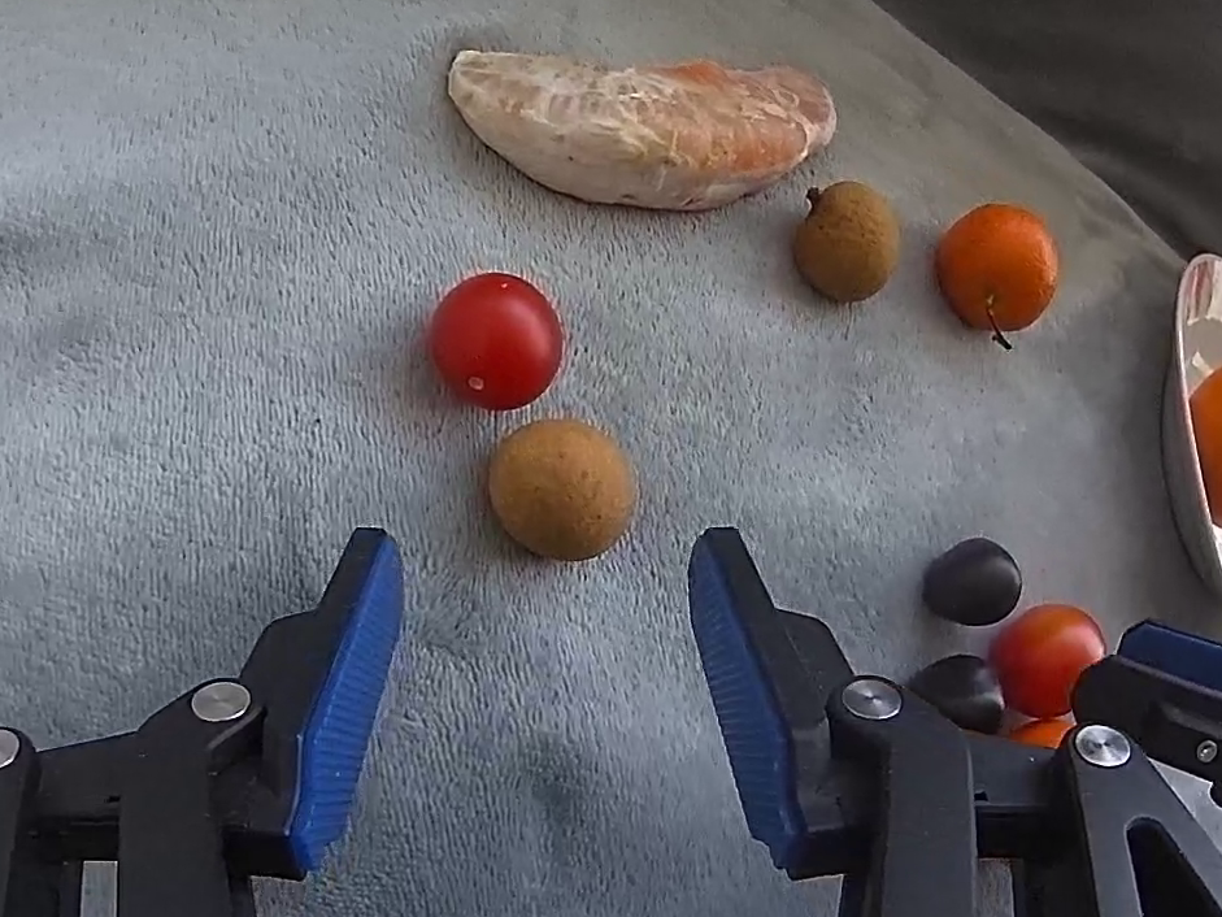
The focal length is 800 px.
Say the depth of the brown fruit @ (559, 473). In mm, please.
137
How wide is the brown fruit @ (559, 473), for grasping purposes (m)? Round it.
0.03
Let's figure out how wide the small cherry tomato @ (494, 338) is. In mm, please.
25
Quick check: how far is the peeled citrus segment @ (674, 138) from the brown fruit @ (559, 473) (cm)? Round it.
8
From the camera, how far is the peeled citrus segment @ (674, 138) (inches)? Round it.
6
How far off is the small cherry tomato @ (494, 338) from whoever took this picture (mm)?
140
